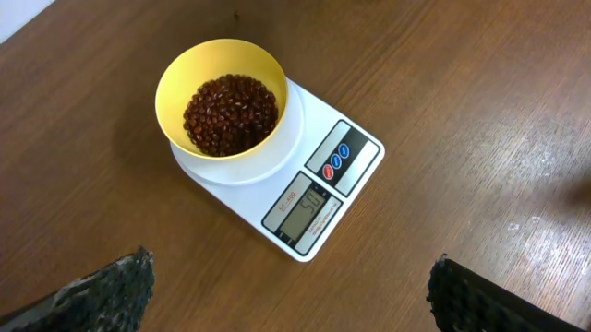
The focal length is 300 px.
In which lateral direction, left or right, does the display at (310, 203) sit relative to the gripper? right
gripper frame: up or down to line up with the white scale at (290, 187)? down
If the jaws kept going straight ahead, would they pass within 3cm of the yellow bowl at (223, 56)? no
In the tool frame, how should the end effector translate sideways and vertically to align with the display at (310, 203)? right by 1.5cm and down by 9.6cm
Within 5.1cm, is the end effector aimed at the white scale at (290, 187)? no
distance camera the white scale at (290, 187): 30.8cm
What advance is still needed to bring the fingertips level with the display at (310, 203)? 18.8cm
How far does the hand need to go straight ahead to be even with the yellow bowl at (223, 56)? 24.5cm
